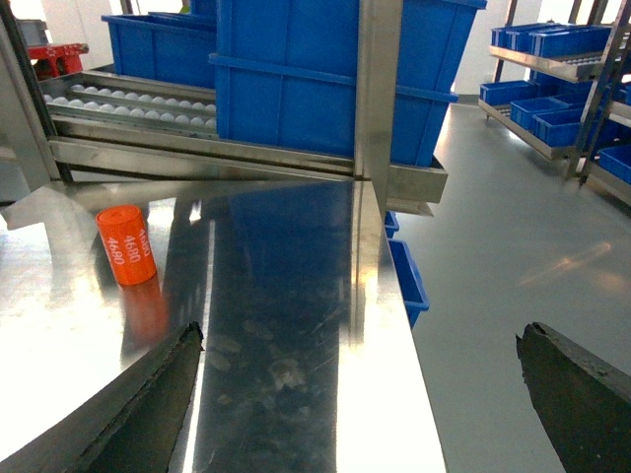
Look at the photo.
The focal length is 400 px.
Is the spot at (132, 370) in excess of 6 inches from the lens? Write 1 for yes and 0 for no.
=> 0
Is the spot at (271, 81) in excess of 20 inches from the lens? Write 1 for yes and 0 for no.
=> 1
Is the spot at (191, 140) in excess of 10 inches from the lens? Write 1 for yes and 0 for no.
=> 1
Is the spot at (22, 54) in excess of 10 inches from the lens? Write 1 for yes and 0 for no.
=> 1
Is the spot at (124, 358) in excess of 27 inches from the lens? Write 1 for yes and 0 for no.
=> 0
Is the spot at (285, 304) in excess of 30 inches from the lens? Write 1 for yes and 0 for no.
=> 0
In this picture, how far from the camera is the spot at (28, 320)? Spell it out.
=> sixteen inches
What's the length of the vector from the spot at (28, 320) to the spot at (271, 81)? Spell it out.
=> twenty-two inches
